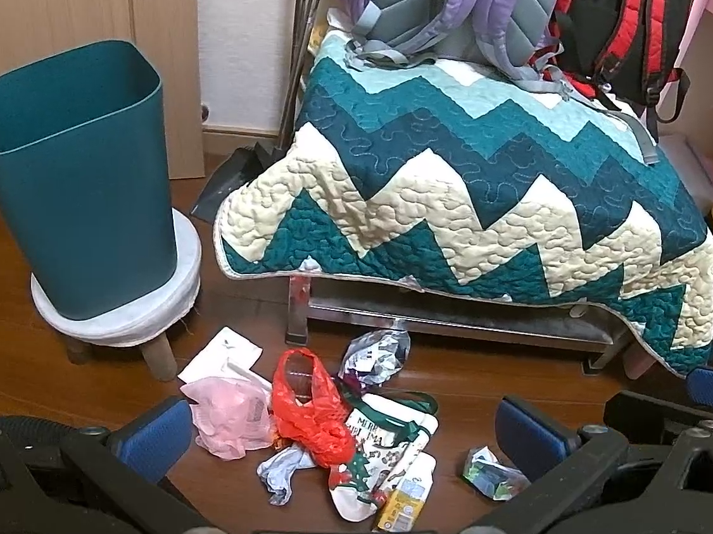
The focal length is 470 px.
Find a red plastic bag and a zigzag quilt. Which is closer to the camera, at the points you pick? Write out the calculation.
Red plastic bag: pixel (308, 409), depth ≈ 66.8 cm
Zigzag quilt: pixel (476, 195), depth ≈ 50.9 cm
Depths: 50.9 < 66.8
Closer: zigzag quilt
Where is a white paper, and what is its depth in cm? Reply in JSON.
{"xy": [219, 355], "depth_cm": 76.2}
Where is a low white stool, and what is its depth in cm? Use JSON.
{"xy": [124, 313], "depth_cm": 58.7}
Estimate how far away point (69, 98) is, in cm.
52.3
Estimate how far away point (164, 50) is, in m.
0.77
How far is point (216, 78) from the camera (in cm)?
93.4
